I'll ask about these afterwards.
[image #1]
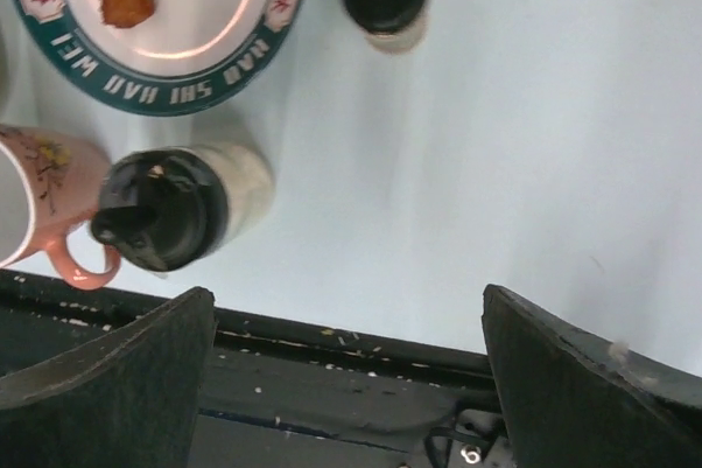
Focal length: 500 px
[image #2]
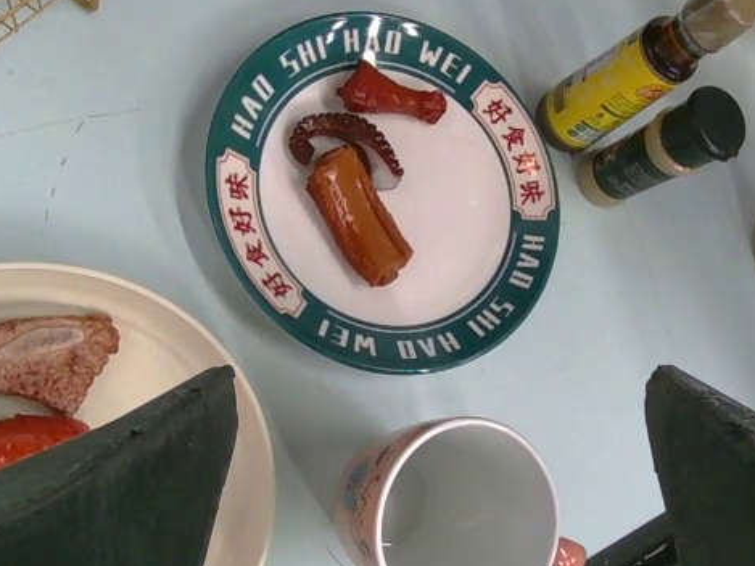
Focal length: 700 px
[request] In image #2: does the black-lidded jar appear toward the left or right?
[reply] Right.
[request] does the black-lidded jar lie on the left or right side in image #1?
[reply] Left.
